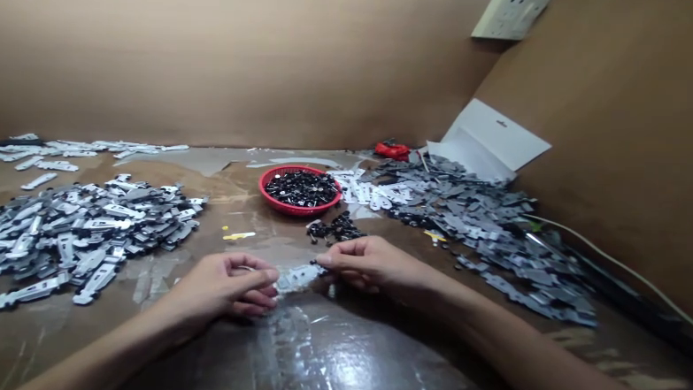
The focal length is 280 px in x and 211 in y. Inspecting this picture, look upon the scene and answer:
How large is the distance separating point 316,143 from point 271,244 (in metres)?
0.390

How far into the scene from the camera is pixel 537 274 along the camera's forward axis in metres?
0.473

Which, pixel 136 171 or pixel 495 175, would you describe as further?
pixel 495 175

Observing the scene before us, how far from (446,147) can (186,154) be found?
616mm

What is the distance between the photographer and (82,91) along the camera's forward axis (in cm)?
42.4

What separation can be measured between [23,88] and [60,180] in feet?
0.941

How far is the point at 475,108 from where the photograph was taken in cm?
69.7

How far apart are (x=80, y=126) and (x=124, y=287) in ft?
1.612

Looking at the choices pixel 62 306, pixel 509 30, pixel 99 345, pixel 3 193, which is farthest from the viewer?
pixel 509 30

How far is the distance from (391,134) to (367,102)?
0.414 ft

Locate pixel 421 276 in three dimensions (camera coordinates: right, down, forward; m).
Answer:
(0.067, 0.105, 0.321)

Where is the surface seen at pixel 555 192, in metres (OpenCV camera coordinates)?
(0.334, -0.013, 0.583)

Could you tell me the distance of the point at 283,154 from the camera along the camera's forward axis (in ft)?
2.131

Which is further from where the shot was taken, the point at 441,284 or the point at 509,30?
the point at 509,30

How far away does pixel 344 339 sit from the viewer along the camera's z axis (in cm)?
32.2

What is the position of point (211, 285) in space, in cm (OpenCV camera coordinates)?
(-12.4, 11.2, 24.8)

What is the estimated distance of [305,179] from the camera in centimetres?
50.6

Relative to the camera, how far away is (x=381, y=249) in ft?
1.154

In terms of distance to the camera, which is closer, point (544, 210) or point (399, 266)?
point (399, 266)

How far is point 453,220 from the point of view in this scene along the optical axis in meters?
0.551

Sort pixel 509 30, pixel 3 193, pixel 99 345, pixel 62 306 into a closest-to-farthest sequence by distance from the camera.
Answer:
pixel 99 345, pixel 62 306, pixel 3 193, pixel 509 30

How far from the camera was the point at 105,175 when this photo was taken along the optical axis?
0.420 m

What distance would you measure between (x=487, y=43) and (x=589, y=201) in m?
0.422
